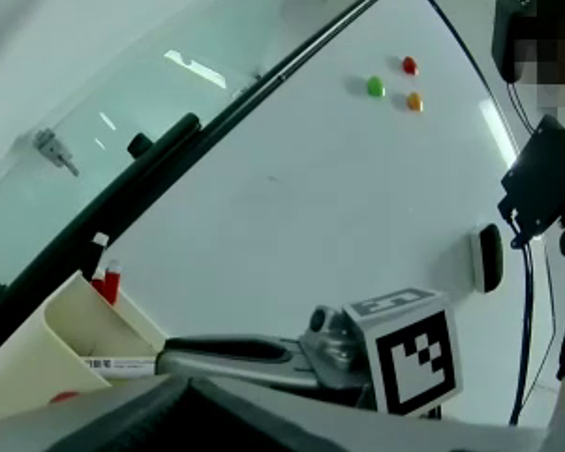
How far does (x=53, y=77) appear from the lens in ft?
1.65

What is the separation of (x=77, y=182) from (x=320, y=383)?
85.9cm

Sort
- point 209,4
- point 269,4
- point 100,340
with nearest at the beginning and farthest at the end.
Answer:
1. point 100,340
2. point 209,4
3. point 269,4

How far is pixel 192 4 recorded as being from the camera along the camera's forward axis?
808 millimetres

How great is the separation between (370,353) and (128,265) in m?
0.20

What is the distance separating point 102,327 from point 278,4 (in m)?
1.39

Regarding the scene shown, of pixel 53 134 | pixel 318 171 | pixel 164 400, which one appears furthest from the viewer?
pixel 53 134

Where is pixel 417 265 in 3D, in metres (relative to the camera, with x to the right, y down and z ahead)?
(0.191, 0.053, 0.404)

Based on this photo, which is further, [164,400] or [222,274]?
[222,274]

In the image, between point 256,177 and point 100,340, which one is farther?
point 256,177

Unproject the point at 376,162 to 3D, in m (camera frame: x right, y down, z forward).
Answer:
(0.119, -0.079, 0.364)

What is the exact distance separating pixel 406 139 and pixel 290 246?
0.23 metres

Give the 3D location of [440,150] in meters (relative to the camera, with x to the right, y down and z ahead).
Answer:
(0.246, -0.113, 0.435)

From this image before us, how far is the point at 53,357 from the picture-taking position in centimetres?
11.6

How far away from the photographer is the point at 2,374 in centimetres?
10.0

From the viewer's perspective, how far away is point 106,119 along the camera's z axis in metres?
0.73

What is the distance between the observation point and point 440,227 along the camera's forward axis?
1.410ft

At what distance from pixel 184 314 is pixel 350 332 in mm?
150

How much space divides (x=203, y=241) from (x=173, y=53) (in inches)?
35.04

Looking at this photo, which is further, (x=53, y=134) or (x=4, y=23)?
(x=53, y=134)

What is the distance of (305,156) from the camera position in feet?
1.03

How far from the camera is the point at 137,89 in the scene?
0.78 metres

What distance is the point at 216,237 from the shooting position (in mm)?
264
